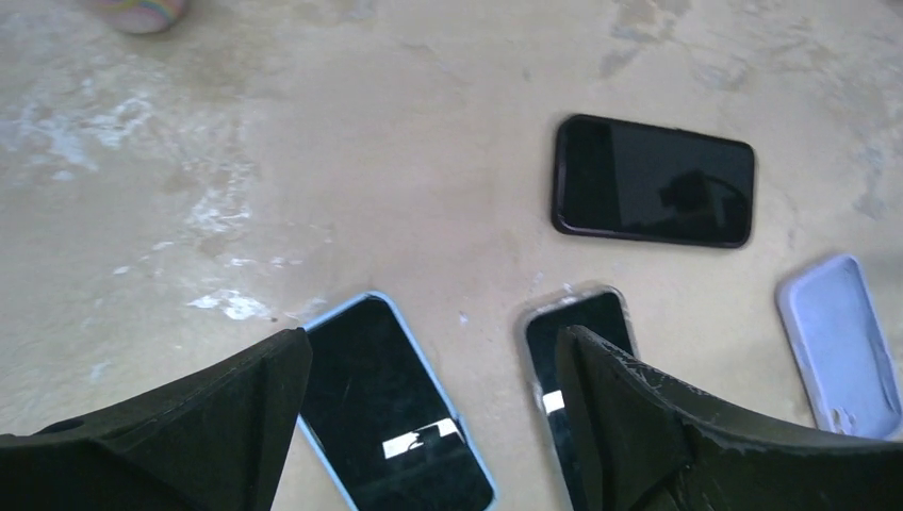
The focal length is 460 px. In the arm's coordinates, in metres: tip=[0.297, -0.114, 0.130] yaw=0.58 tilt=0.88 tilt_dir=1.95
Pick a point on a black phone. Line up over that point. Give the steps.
Black phone: pixel (591, 309)
Where the gripper would land: (397, 310)
Error right in the picture ≈ 0.121 m
Error up in the picture ≈ -0.002 m
Picture right, in the arm's axes = (cos(yaw), sin(yaw)) = (cos(0.58), sin(0.58)) = (0.836, 0.548)
Picture up, in the arm's axes = (-sin(yaw), cos(yaw)) = (-0.548, 0.836)
Move = error right × picture right + error up × picture up = 0.121 × (0.836, 0.548) + (-0.002) × (-0.548, 0.836) = (0.102, 0.065) m
Goal = tip + move = (0.297, -0.114) + (0.102, 0.065) = (0.399, -0.049) m
Distance to move = √(0.102² + 0.065²) = 0.121 m
Already lined up (within 0.02 m)? 0.121 ≥ 0.02, so no
